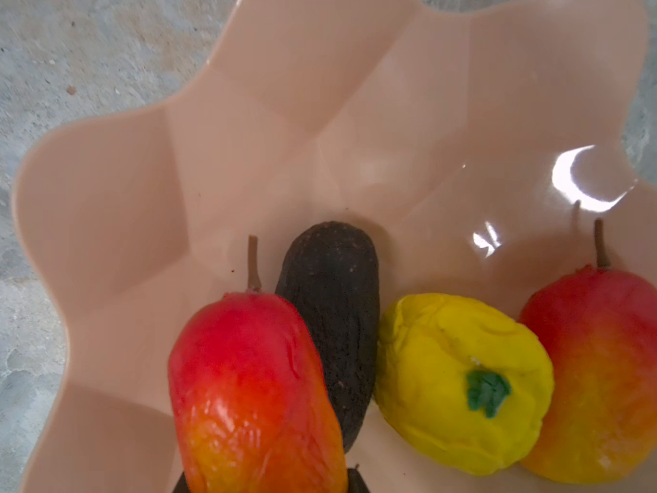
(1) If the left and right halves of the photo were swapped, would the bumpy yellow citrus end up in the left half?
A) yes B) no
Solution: A) yes
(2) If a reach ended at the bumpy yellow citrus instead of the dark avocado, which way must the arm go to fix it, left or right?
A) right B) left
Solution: B) left
